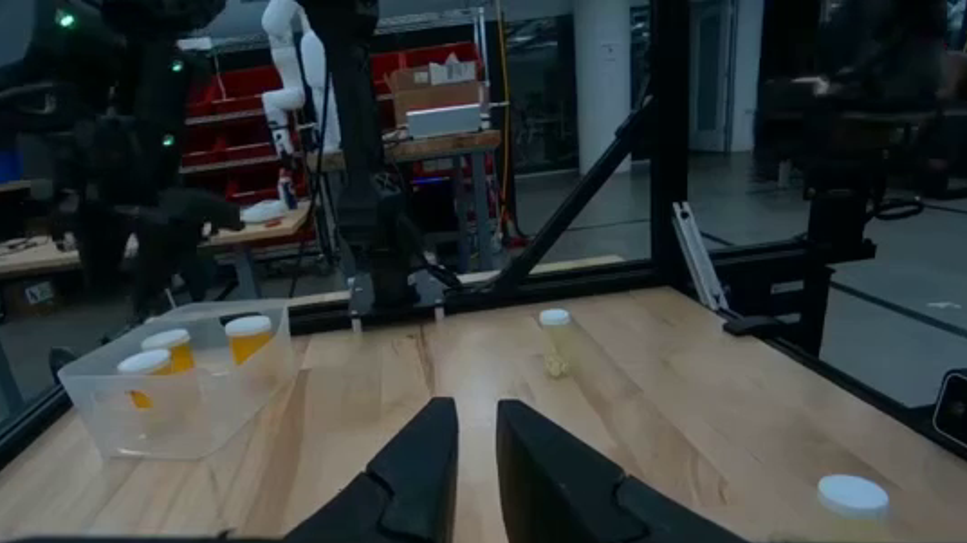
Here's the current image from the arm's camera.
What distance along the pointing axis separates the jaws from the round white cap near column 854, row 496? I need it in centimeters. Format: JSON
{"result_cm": 12.7}
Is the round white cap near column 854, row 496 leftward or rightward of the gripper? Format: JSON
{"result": "right"}
